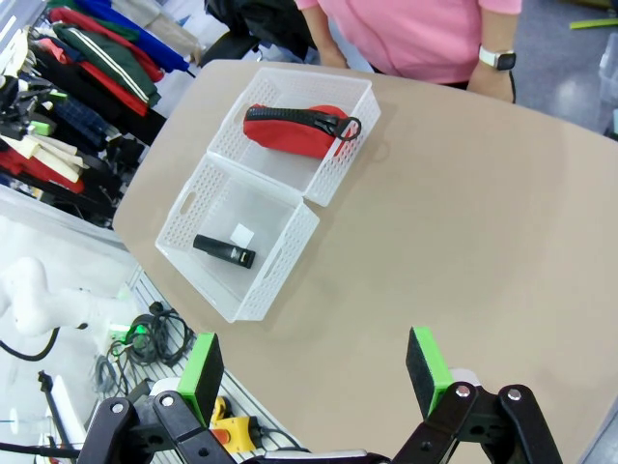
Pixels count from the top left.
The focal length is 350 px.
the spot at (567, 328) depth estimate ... 0.327 m.
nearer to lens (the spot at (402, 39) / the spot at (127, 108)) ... The spot at (402, 39).
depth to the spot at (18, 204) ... 1.552 m.
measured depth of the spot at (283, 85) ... 0.678 m.
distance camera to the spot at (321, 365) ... 0.482 m.
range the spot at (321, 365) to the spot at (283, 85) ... 0.540 m.
